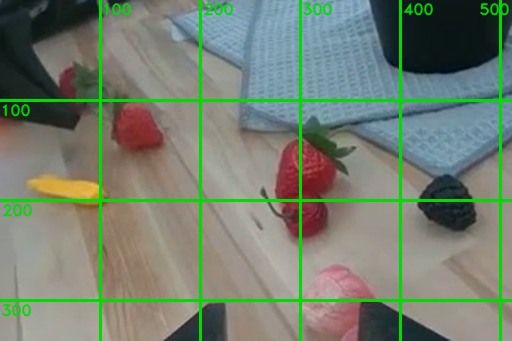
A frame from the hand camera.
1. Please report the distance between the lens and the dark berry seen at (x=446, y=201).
approx. 233 millimeters
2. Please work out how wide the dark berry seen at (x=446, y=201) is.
approx. 27 millimeters
